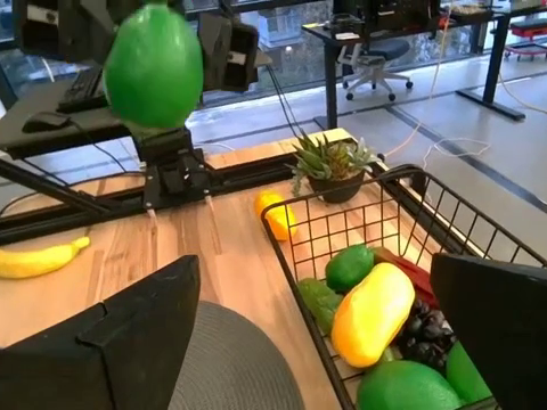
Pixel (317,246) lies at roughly 552 mm from the camera.
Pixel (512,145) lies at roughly 2483 mm from the camera.
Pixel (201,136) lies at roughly 3113 mm from the camera.
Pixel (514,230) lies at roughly 1788 mm from the camera.
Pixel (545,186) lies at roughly 2062 mm from the camera.
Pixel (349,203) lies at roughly 630 mm from the camera.
